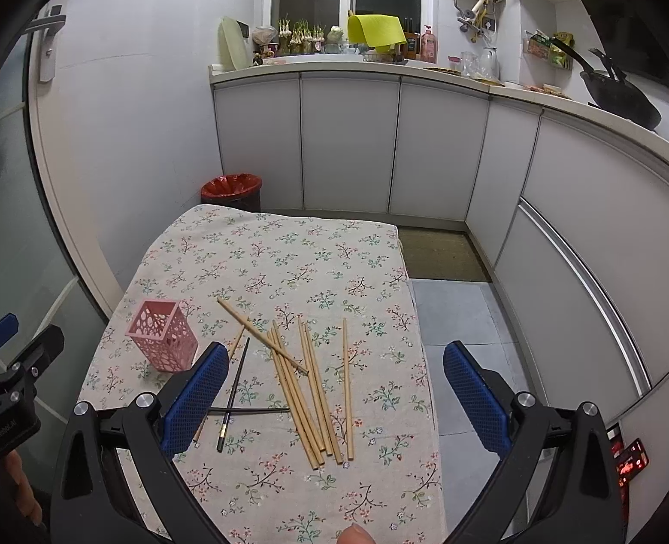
- Tell me the distance from the camera to the wooden chopsticks at pixel 301,395. No need to be exact.
- Roughly 13 inches.
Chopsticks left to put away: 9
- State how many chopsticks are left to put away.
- 9 chopsticks
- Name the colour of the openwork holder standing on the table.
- Pink
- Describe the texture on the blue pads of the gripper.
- The blue pads are covered in a fine grid of small raised bumps.
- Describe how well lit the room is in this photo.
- The room is evenly and fairly brightly lit.
